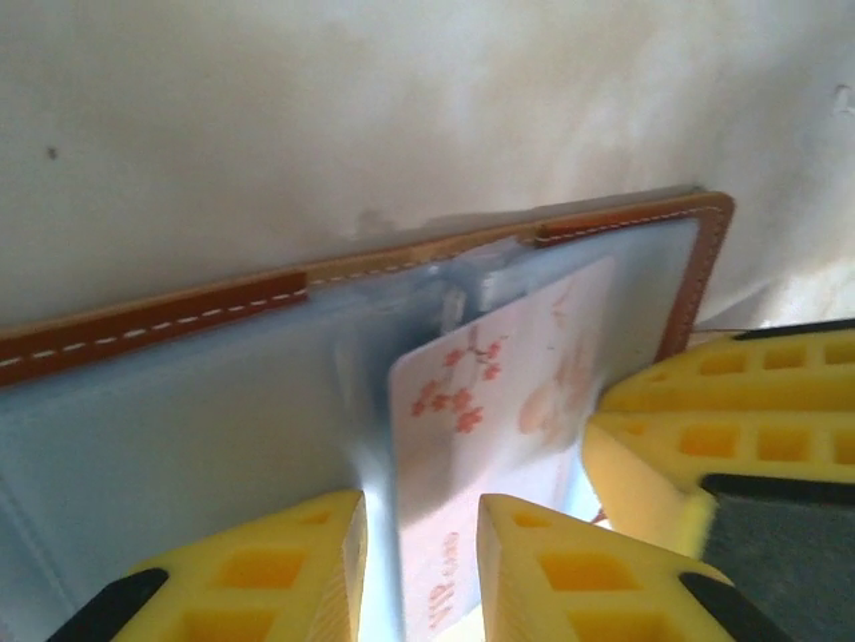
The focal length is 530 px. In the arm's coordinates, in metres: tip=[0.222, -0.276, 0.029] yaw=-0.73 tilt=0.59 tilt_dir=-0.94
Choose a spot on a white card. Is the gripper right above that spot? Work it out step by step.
White card: pixel (494, 400)
Spot straight below the gripper: (413, 505)
Gap right in the image ≈ 0.019 m
Gap up in the image ≈ 0.015 m
Image right, in the arm's axes = (cos(yaw), sin(yaw)) = (cos(-0.73), sin(-0.73)) = (0.745, -0.667)
Image up, in the arm's axes = (-sin(yaw), cos(yaw)) = (0.667, 0.745)
Move = gap right × image right + gap up × image up = 0.019 × (0.745, -0.667) + 0.015 × (0.667, 0.745) = (0.024, -0.001) m
New position = tip + move = (0.222, -0.276) + (0.024, -0.001) = (0.246, -0.277) m
Distance to move = √(0.024² + (-0.001)²) = 0.024 m
Lined up (within 0.02 m)? 0.024 ≥ 0.02, so no
